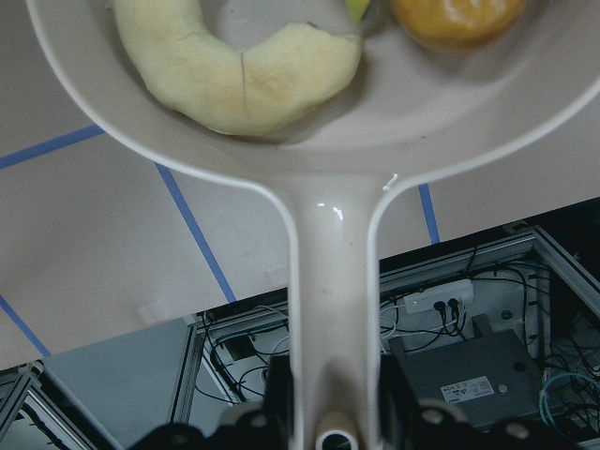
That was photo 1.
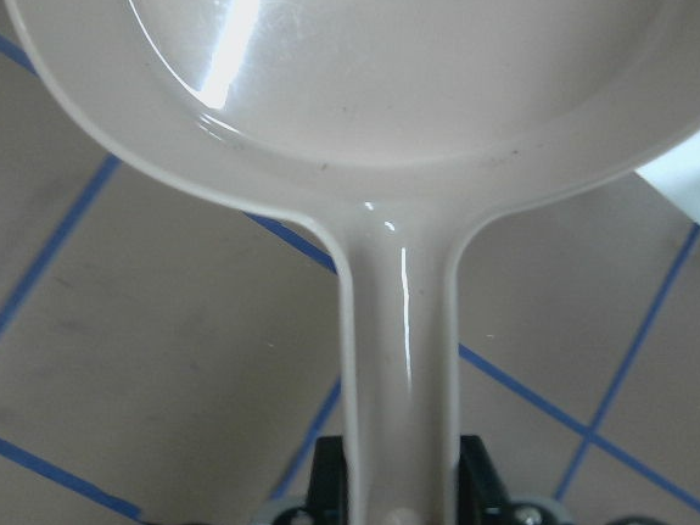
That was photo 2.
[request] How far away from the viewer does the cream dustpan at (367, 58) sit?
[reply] 20 centimeters.
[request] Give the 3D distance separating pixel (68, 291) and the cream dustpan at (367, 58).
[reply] 31 centimeters.
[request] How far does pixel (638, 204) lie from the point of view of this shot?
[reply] 53 centimeters.
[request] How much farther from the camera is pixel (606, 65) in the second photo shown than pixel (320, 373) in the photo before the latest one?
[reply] 5 centimeters.
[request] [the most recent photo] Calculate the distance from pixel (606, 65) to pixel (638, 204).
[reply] 39 centimeters.
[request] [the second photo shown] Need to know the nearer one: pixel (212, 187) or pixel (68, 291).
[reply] Pixel (212, 187).
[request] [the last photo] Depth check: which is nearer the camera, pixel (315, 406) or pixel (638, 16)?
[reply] Pixel (638, 16).
